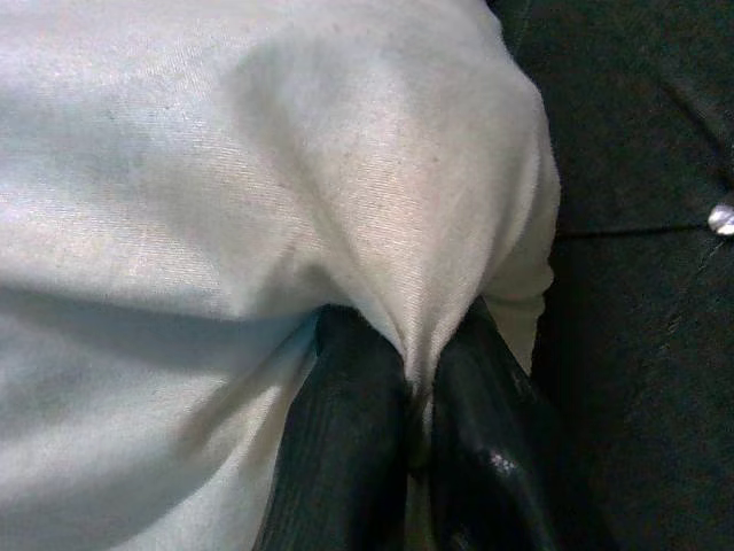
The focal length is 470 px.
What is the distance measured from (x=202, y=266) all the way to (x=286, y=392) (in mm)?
28

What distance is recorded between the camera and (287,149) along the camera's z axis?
72mm

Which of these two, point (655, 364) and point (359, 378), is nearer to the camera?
point (359, 378)

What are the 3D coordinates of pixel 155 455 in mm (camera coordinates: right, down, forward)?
(-36, 31, 80)

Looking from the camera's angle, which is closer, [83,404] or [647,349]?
[83,404]

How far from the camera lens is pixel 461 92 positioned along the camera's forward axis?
0.259ft

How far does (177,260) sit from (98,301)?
0.015 metres

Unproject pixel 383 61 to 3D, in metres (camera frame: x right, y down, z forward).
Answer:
(0.003, -0.035, 0.079)

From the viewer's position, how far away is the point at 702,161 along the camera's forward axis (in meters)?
0.189

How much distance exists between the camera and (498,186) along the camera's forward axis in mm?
75

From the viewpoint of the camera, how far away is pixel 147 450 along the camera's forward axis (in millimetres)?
80

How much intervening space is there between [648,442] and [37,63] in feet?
0.779

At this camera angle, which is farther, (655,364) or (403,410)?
(655,364)

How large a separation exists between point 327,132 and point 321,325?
3.1 centimetres

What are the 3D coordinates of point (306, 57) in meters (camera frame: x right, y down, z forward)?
(-0.010, -0.035, 0.078)

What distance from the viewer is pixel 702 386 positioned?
18.1 centimetres

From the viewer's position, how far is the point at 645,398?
0.666 feet

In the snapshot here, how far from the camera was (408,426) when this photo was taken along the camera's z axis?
67 millimetres

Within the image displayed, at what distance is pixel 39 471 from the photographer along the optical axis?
0.258ft

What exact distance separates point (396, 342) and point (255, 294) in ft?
0.073

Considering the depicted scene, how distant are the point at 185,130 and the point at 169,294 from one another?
0.080 feet
